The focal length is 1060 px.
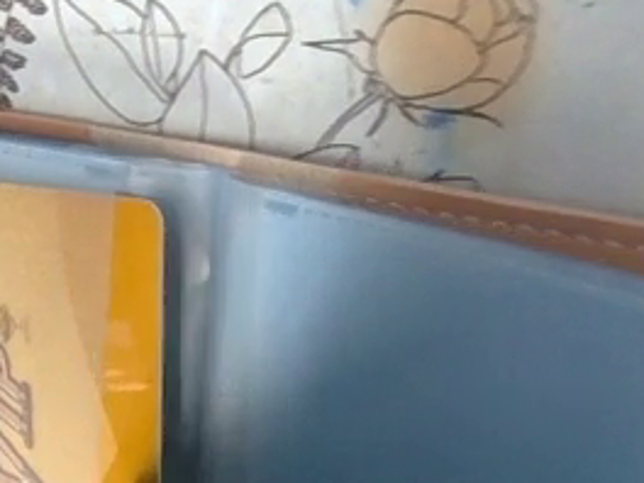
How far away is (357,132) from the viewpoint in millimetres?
133

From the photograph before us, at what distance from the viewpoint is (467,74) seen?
125 mm

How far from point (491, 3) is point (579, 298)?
34mm

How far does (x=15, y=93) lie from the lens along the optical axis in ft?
0.525

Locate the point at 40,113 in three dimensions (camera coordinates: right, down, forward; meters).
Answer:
(-0.043, -0.019, 0.158)

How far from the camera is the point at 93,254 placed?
142mm

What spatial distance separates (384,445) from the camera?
12.7 cm

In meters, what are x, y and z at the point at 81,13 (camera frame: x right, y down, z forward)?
(-0.034, -0.032, 0.152)

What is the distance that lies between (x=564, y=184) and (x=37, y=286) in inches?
2.83

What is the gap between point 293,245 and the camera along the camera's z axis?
131 mm

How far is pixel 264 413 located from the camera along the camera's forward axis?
13.5 centimetres

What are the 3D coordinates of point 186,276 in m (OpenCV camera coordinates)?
(-0.018, 0.005, 0.139)

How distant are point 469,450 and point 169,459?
4.3 centimetres

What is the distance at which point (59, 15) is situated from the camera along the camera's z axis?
0.503ft

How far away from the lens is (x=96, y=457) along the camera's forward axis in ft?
0.478

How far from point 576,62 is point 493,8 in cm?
1.1

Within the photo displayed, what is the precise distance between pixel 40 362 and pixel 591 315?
0.253 ft

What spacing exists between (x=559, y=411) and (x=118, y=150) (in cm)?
7.2
